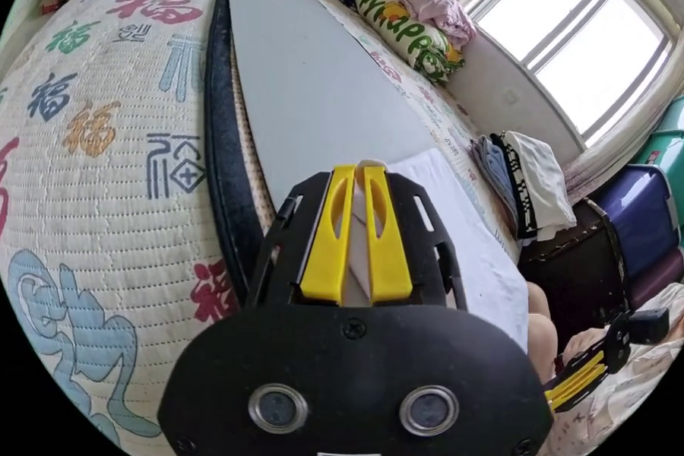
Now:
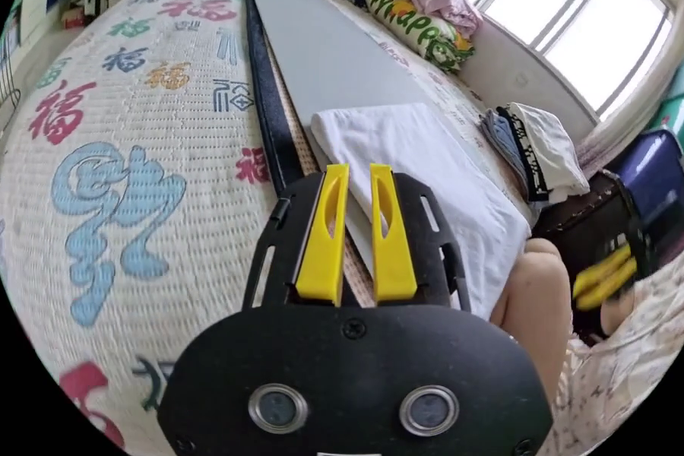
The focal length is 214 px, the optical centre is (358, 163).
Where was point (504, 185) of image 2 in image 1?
[495, 223]
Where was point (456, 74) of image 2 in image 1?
[443, 86]
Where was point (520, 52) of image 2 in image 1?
[512, 69]
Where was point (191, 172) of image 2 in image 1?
[133, 311]
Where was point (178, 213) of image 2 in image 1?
[139, 369]
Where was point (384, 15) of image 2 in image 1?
[374, 18]
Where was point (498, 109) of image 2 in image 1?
[492, 136]
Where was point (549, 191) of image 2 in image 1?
[538, 229]
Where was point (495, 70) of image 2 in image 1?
[483, 85]
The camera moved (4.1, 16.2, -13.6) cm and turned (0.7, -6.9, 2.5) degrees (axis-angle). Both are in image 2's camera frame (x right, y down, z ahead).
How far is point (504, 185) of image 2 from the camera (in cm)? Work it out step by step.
In image 1: (495, 223)
Lens distortion: too large to triangulate
Estimated depth ≈ 92.9 cm
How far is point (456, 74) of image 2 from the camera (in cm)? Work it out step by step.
In image 1: (443, 86)
Lens distortion: too large to triangulate
Estimated depth ≈ 250.5 cm
